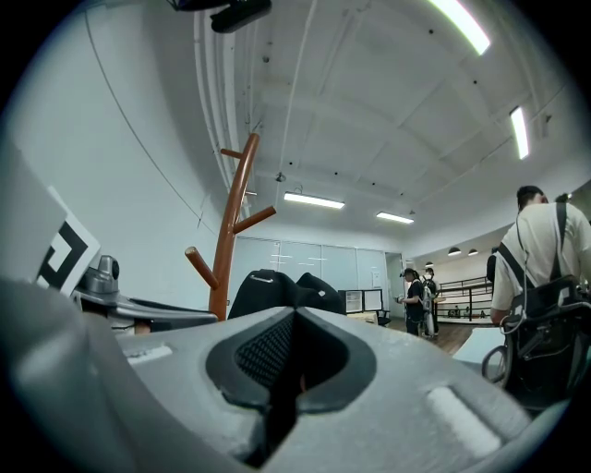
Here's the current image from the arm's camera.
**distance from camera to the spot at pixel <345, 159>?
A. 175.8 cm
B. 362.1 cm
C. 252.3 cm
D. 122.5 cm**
C

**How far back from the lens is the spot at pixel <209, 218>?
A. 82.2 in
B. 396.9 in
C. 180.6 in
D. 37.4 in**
A

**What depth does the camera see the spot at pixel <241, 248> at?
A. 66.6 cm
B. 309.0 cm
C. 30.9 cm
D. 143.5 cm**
B

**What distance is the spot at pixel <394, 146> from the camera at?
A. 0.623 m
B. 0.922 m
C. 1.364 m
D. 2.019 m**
D

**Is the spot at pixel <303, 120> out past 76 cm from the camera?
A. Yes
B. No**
A

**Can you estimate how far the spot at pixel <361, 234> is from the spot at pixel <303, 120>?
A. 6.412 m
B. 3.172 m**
B

